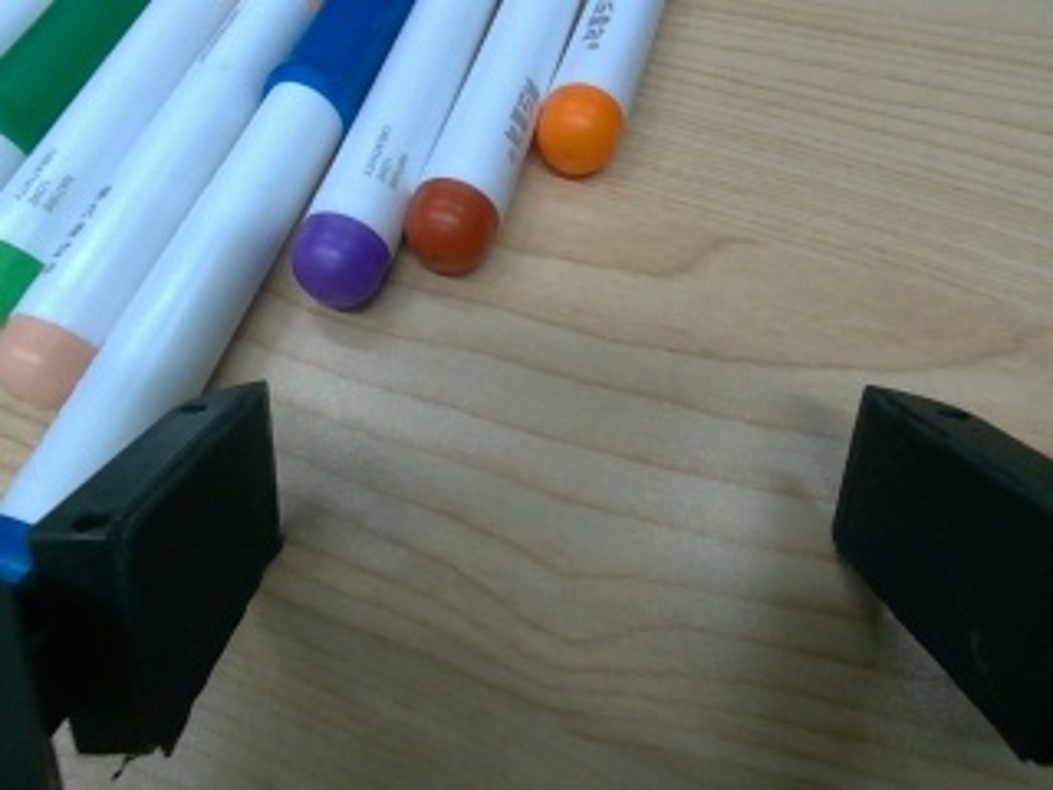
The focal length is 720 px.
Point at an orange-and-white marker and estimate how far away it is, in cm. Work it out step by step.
Pixel: (587, 106)
Edge pixels: (559, 69), (634, 94)
Span in the image = sqrt((634 - 559)^2 + (94 - 69)^2) = 79 px
Real span ≈ 1.4 cm
Depth = focal length * real span / span in the image = 720 * 1.4 / 79 = 12.8 cm
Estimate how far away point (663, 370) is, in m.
0.114
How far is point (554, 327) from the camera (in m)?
0.117
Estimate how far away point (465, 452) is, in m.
0.107
